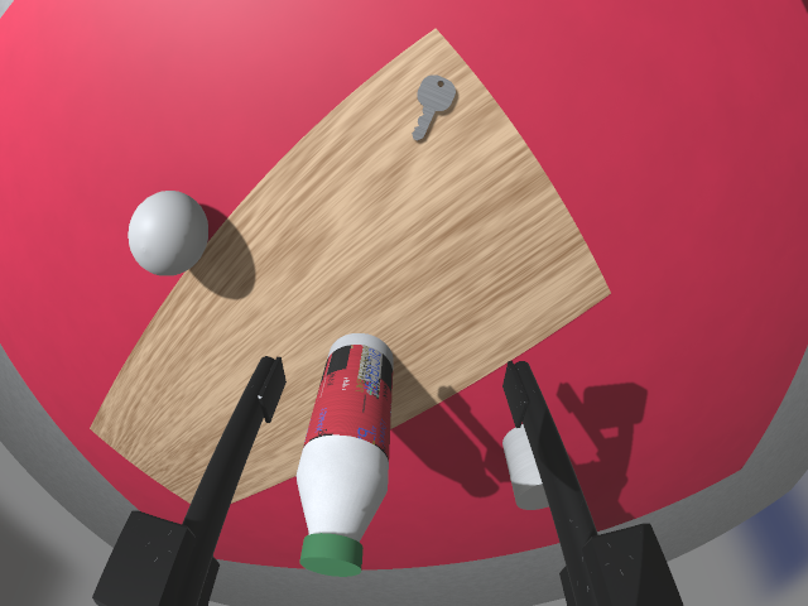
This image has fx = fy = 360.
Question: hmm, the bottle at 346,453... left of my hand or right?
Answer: Left, no doubt.

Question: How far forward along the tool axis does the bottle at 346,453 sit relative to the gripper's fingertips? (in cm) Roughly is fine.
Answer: I'd say 1 cm.

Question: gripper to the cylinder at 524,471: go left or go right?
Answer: The cylinder at 524,471? right.

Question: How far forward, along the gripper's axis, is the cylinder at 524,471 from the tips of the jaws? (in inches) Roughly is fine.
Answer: 3 in forward.

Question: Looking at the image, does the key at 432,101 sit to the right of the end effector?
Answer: Yes.

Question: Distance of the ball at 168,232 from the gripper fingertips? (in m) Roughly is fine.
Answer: Looks like 0.16 m.

